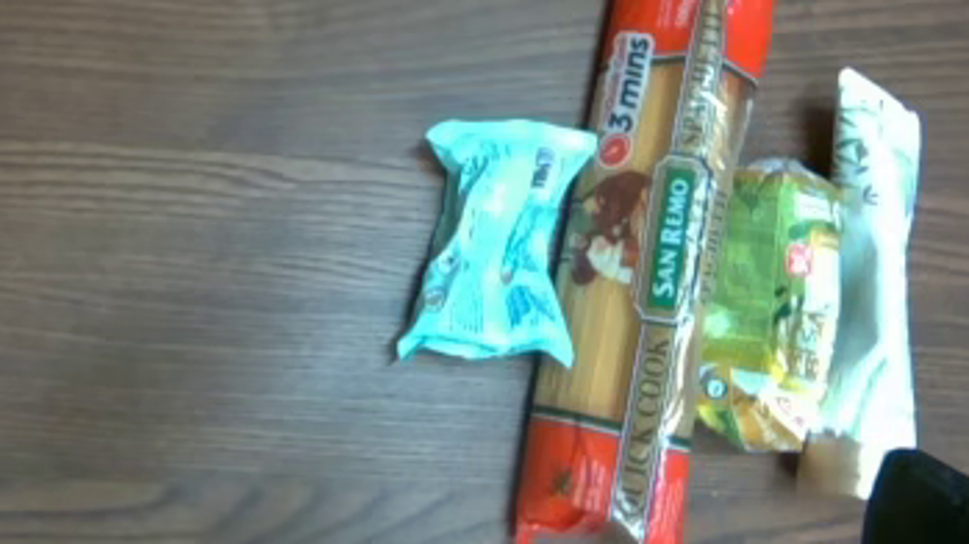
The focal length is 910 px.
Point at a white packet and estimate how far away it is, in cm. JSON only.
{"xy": [867, 403], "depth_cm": 41.9}
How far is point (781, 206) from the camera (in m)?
0.430
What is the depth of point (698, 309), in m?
0.412
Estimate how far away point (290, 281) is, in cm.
45.0
